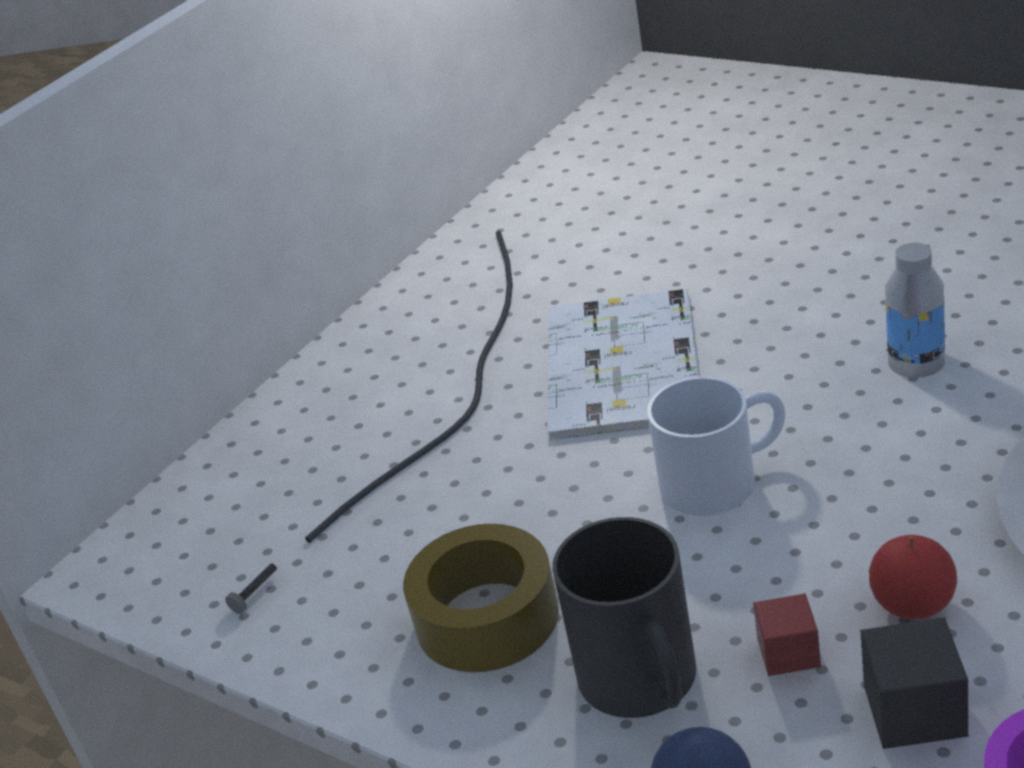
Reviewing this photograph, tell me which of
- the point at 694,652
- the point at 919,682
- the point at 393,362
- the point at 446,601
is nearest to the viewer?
the point at 919,682

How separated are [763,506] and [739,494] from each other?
22mm

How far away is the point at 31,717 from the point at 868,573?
163.2cm

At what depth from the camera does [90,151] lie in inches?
50.24

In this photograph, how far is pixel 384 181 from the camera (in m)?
1.605

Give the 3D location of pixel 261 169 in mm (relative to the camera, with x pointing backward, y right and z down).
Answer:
(-1449, -239, -205)

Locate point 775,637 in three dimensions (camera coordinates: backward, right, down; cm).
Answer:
(-106.8, 18.6, 17.8)

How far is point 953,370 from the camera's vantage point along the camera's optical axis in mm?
1336

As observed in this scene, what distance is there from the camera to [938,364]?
133.4cm

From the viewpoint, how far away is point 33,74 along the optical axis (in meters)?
4.598

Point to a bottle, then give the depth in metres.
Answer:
(915, 314), 1.297 metres

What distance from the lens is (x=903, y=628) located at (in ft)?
3.373

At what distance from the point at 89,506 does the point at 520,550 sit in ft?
1.400

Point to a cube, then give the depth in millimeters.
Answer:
[915, 683], 988 millimeters

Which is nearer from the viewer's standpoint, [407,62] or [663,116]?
[407,62]

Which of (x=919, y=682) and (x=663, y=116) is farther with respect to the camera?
(x=663, y=116)

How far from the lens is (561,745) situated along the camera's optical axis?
1.074m

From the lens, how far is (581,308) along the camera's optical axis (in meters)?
1.503

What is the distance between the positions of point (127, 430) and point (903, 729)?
73.6 cm
